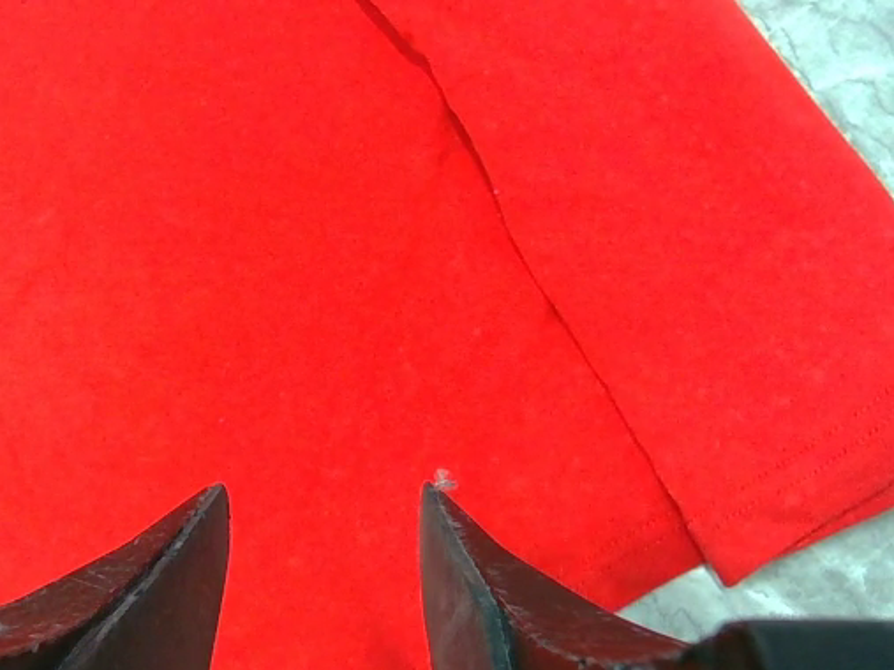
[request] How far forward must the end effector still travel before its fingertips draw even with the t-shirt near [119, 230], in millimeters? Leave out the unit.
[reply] 136
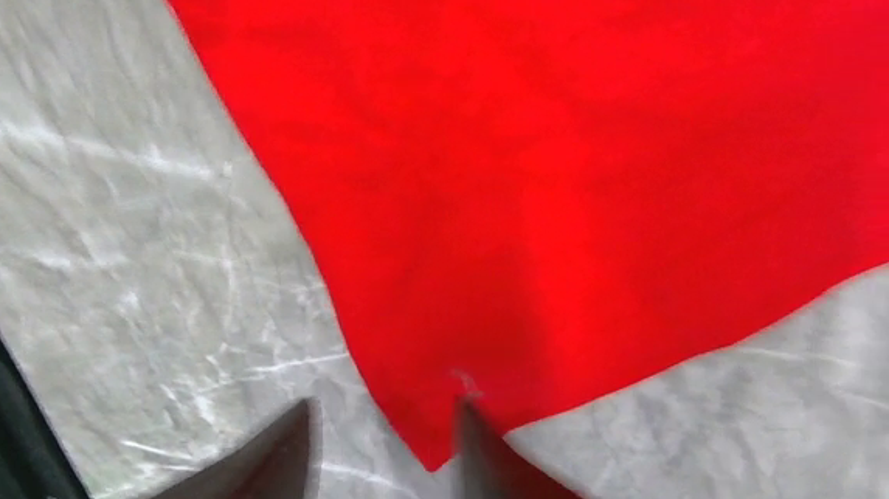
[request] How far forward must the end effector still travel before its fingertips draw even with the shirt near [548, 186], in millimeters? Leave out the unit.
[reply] 45
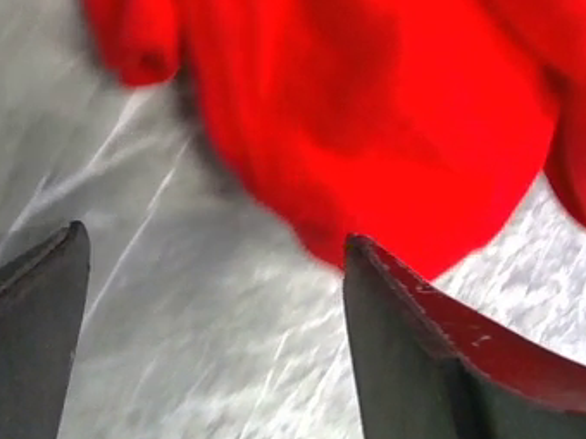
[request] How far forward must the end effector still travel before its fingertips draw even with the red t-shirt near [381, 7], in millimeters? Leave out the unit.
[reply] 24
